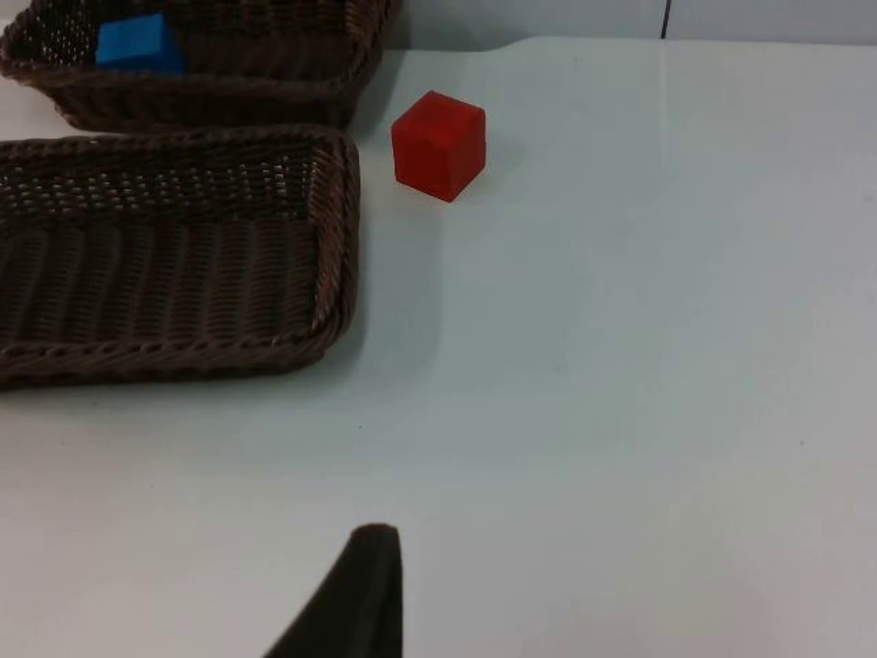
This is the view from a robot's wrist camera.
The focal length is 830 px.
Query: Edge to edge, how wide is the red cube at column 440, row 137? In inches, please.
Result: 2.9 in.
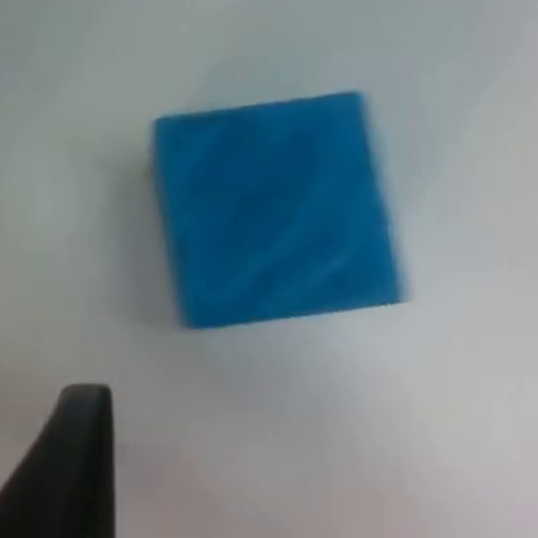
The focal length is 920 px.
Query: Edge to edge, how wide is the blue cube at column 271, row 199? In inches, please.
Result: 1.9 in.
